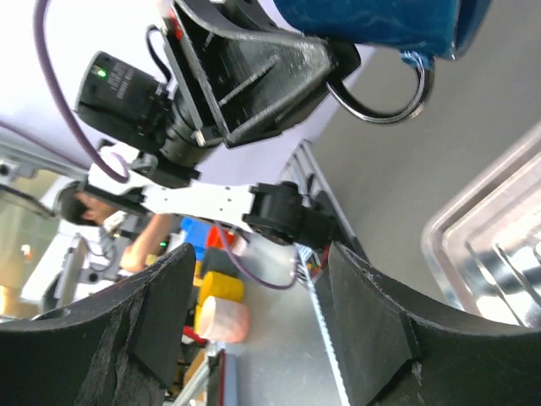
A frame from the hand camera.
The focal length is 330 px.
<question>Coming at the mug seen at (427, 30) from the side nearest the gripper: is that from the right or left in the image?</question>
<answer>left</answer>
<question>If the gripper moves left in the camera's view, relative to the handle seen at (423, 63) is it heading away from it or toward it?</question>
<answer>away from it</answer>
